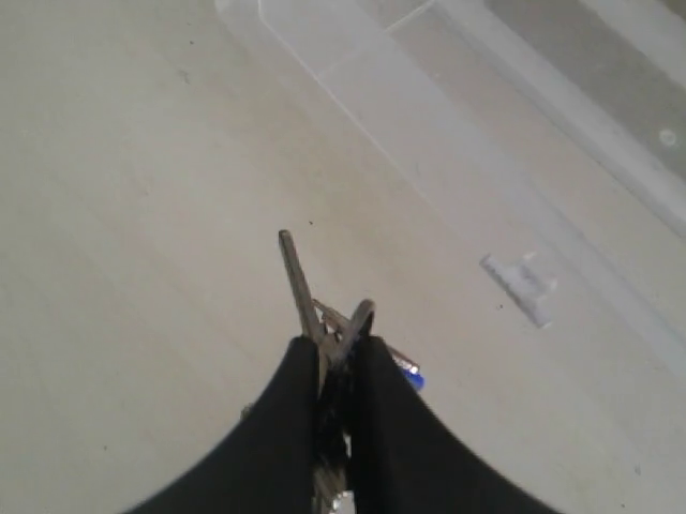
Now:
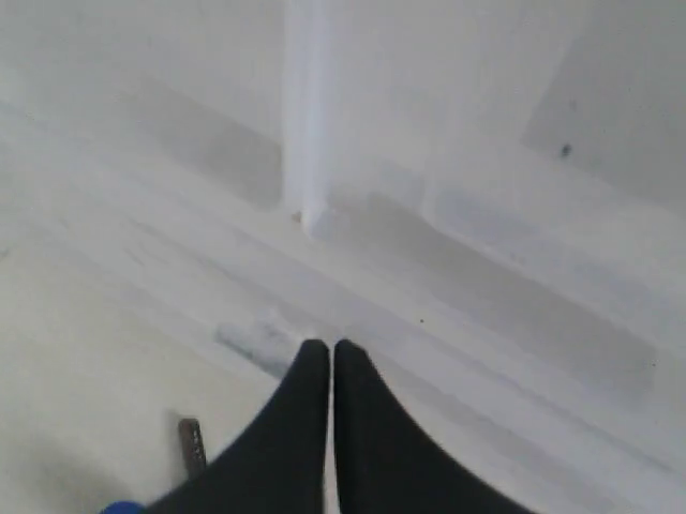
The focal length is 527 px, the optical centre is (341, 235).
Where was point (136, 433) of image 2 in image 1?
[493, 174]
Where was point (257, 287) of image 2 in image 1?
[580, 95]
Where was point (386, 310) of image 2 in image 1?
[678, 141]
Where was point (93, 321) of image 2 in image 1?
[460, 87]
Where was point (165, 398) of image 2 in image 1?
[512, 157]
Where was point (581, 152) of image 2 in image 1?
out of view
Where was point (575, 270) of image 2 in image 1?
out of view
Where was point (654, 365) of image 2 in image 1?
out of view
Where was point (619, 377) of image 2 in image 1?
out of view
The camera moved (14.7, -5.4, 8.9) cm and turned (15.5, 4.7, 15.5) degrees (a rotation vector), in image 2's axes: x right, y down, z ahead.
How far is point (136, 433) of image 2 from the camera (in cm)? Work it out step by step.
Same point in image 1: (493, 174)
Lens distortion: small
Without the rotation = (493, 174) rotated by (-15.5, -4.7, -15.5) degrees = (445, 284)
Parallax in x = 445 - 136 = 309 px
Pixels from centre = 445 - 341 = 104 px
Depth = (focal length × move right - pixels from centre × move ahead) / parallax = (527 × 14.7 - 104 × 8.9) / 309 = (7746.9 - 925.6) / 309 = 6821.3 / 309 = 22.1 cm
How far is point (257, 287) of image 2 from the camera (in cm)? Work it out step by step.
Same point in image 1: (580, 95)
Lens distortion: small
Without the rotation = (580, 95) rotated by (-15.5, -4.7, -15.5) degrees = (497, 193)
Parallax in x = 497 - 257 = 240 px
Pixels from centre = 497 - 341 = 156 px
Depth = (focal length × move right - pixels from centre × move ahead) / parallax = (527 × 14.7 - 156 × 8.9) / 240 = (7746.9 - 1388.4) / 240 = 6358.5 / 240 = 26.5 cm
